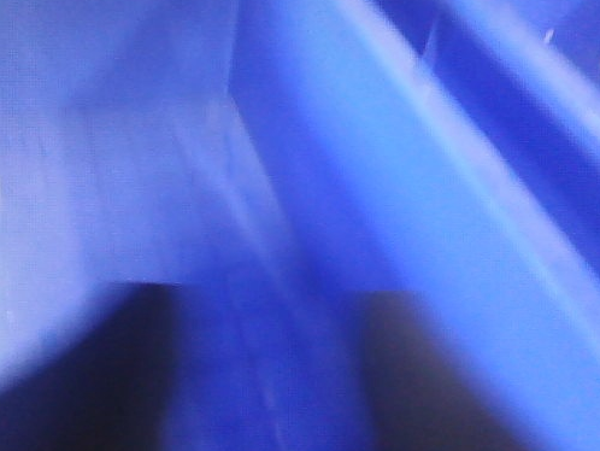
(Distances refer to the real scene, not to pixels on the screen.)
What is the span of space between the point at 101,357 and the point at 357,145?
229 millimetres

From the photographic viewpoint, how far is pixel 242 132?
45.9cm

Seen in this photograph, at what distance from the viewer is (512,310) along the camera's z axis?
220 mm

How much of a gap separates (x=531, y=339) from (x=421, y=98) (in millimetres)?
104

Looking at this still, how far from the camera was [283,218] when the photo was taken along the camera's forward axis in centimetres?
40.7

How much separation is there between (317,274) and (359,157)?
9.7cm

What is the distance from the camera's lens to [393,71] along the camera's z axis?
26.3 cm

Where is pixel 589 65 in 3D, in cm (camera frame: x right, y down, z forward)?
(30.0, -16.7, 64.0)

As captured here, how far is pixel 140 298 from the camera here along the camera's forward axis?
0.11m

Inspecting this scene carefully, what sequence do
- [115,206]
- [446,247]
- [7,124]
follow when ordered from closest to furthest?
1. [446,247]
2. [115,206]
3. [7,124]

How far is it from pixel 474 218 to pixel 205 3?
0.28 m

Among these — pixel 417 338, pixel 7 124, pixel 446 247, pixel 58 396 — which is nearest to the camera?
pixel 58 396

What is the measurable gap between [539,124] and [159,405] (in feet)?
0.81

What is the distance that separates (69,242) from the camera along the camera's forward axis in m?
0.38

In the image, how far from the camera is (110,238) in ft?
1.26

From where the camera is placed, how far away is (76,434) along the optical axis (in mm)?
69

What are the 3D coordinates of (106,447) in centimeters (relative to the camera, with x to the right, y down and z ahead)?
(-2.3, 2.6, 7.1)

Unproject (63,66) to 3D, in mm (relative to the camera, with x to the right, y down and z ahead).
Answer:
(-174, -116, 423)

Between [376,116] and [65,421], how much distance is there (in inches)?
9.00

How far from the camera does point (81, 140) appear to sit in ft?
1.43

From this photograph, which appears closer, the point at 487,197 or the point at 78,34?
the point at 487,197

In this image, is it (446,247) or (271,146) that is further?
(271,146)

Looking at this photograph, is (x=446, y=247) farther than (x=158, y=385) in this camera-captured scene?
Yes
